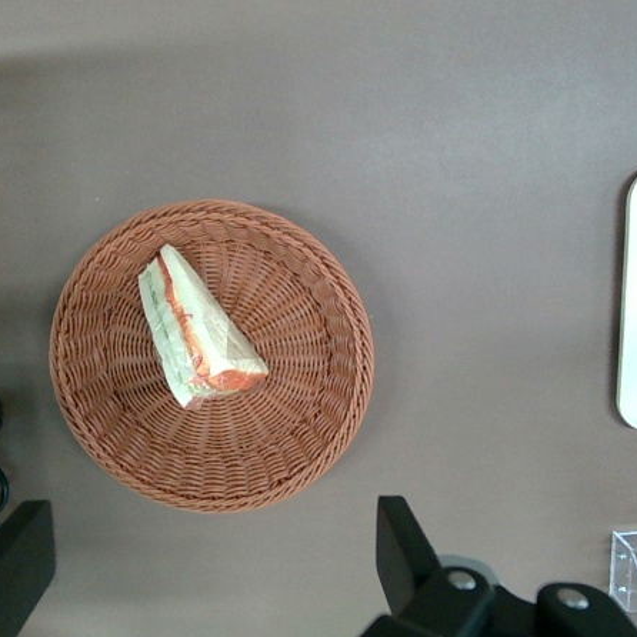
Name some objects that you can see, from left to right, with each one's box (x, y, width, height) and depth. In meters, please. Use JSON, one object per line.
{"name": "brown wicker basket", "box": [50, 200, 324, 311], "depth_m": 0.529}
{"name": "wrapped sandwich", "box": [139, 244, 130, 164], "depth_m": 0.428}

